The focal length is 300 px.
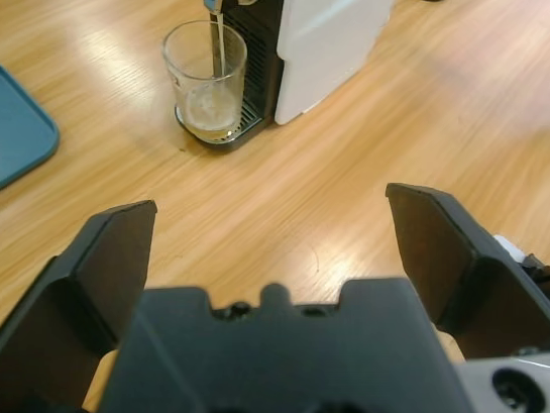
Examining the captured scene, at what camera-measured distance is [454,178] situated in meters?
0.392

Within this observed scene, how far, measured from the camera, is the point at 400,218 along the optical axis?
111 millimetres

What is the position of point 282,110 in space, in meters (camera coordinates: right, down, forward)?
(0.008, -0.110, 0.351)

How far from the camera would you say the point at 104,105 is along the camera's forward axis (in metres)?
0.357

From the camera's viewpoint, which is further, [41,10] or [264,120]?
[41,10]

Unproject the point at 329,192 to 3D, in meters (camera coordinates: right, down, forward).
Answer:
(0.064, -0.016, 0.355)

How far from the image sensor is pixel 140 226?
0.346 feet

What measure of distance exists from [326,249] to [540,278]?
206mm

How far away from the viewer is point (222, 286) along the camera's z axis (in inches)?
11.45

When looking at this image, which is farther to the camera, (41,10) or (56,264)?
(41,10)

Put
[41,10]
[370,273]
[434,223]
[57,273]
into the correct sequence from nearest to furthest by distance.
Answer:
[57,273]
[434,223]
[370,273]
[41,10]

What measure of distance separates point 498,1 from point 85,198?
0.783m

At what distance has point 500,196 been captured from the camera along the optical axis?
0.391m

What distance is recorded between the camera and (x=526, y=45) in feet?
1.772

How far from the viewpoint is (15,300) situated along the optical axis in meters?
0.257

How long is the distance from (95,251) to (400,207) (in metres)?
0.100

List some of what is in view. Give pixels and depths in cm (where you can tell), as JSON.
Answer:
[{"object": "coffee", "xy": [207, 117], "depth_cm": 30.2}, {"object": "glass", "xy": [205, 83]}, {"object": "thin stream", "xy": [222, 50], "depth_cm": 30.9}]

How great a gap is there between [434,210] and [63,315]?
105 mm
